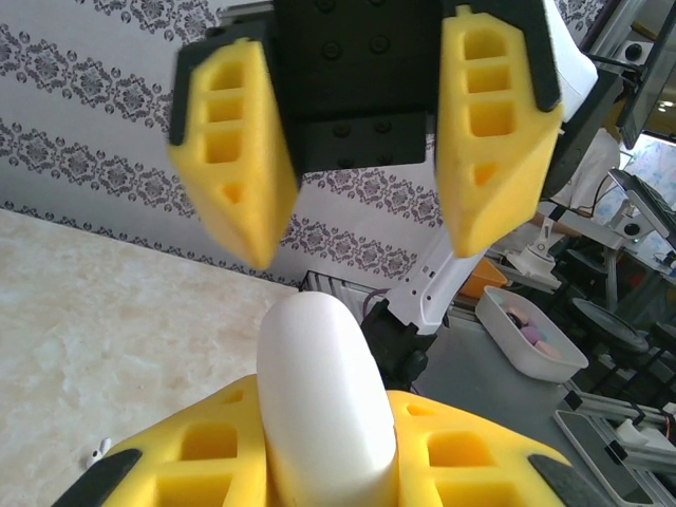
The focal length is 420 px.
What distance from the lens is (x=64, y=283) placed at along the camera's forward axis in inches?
20.98

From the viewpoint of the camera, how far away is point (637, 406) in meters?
0.83

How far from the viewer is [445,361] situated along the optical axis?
0.74m

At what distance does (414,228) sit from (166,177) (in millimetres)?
466

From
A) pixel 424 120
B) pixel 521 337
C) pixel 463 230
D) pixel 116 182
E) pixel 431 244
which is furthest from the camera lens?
pixel 521 337

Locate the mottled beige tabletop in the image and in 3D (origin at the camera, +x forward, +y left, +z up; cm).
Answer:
(95, 338), at (47.8, 27.3, -9.4)

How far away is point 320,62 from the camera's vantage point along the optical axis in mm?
144

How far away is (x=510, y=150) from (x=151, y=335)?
0.51 metres

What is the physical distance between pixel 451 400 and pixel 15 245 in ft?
2.19

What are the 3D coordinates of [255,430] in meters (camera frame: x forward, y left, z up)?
(0.069, 0.013, -0.029)

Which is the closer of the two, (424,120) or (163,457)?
(163,457)

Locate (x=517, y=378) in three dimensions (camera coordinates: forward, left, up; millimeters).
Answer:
(791, -356, -233)

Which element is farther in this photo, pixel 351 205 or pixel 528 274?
pixel 528 274

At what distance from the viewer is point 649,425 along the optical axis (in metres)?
0.83

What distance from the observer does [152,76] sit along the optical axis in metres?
0.62

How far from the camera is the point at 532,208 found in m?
0.12

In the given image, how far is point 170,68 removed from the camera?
62.1 centimetres

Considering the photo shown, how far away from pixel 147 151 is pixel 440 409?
2.315ft
